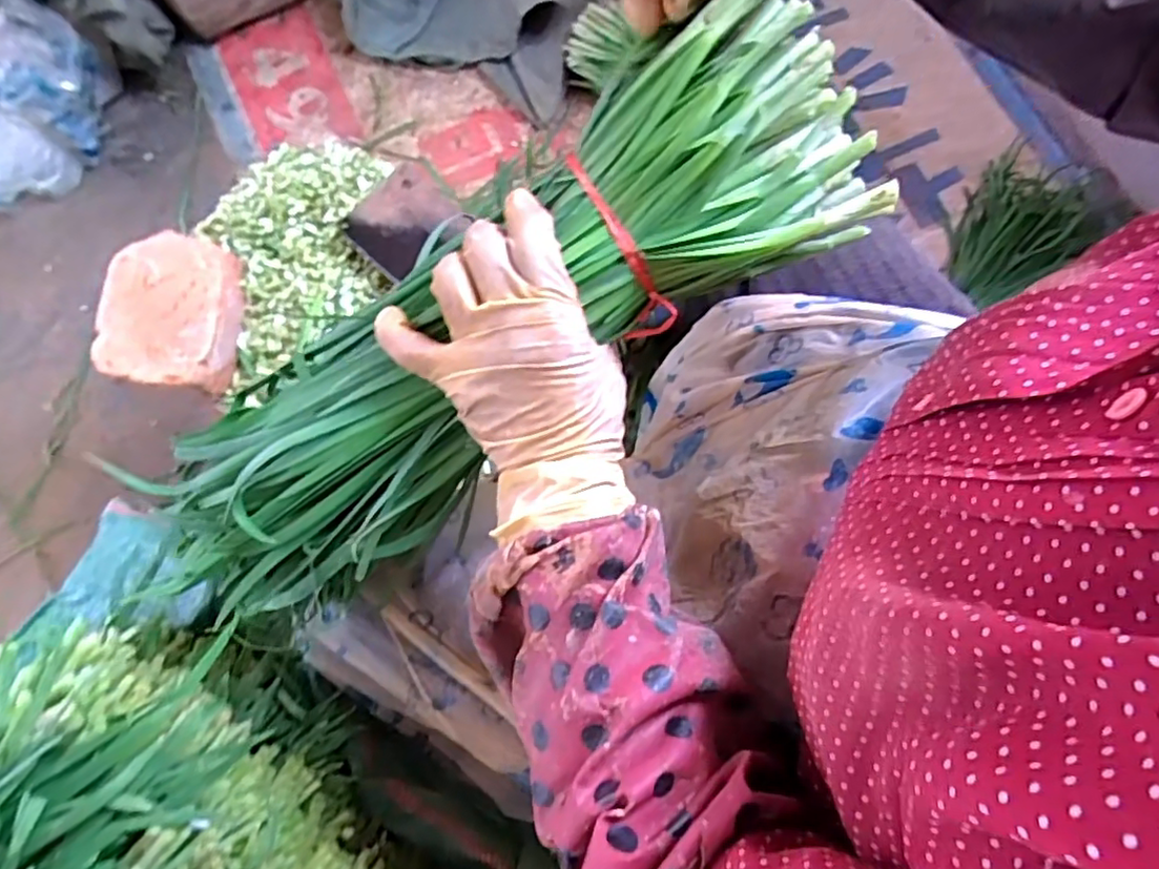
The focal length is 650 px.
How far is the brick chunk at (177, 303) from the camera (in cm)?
63.8
